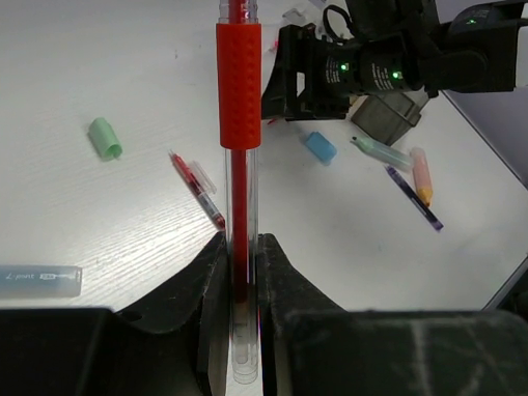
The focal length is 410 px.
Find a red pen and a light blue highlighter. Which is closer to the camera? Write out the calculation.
Red pen: pixel (239, 77), depth ≈ 9.4 cm
Light blue highlighter: pixel (15, 279), depth ≈ 33.2 cm
Depths: 9.4 < 33.2
Answer: red pen
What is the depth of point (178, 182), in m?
0.450
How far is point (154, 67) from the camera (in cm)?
51.8
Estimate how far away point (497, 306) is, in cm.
54.1
